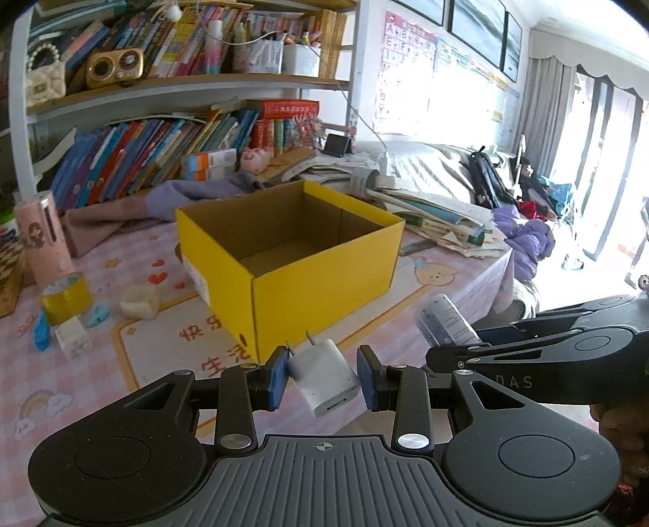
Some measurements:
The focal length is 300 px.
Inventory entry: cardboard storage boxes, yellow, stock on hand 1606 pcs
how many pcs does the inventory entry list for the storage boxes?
1606 pcs
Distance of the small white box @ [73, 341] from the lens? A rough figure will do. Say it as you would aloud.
twenty-eight centimetres
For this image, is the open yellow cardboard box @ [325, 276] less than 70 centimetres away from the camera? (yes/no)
yes
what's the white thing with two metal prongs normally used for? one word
Charging
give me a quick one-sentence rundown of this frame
A black gripper holds a white plug adapter over a cluttered desk with a box, books on shelves and papers, in a bright room.
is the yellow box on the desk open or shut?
It's open at the top.
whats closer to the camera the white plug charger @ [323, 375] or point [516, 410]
point [516, 410]
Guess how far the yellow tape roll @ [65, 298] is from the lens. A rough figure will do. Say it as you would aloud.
thirty-one centimetres
